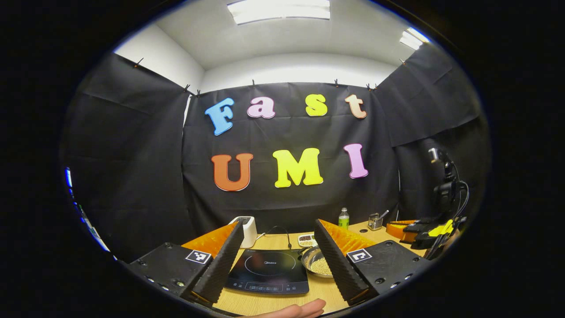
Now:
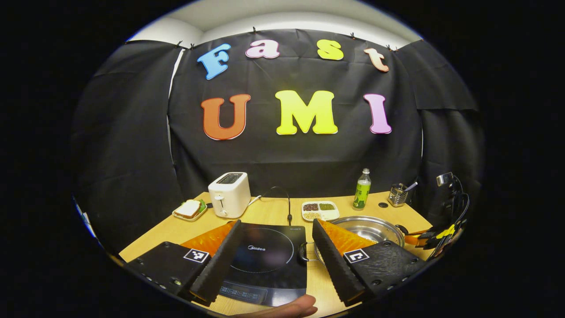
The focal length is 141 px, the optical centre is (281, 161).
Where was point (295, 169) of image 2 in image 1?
[291, 213]
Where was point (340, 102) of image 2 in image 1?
[324, 156]
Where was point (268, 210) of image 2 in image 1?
[272, 242]
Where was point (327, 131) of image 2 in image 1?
[315, 182]
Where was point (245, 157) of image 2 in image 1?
[250, 205]
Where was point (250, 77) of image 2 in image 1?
[252, 136]
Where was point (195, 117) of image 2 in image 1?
[206, 169]
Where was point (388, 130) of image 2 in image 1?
[365, 173]
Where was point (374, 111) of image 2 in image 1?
[352, 160]
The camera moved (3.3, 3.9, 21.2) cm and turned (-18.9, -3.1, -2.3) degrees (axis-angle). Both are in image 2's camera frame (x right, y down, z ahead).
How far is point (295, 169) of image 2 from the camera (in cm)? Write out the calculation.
Match in image 1: (291, 213)
Lens distortion: too large to triangulate
Depth by eye ≈ 72.9 cm
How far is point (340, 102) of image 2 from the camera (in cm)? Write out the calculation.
Match in image 1: (324, 156)
Lens distortion: too large to triangulate
Depth by eye ≈ 68.4 cm
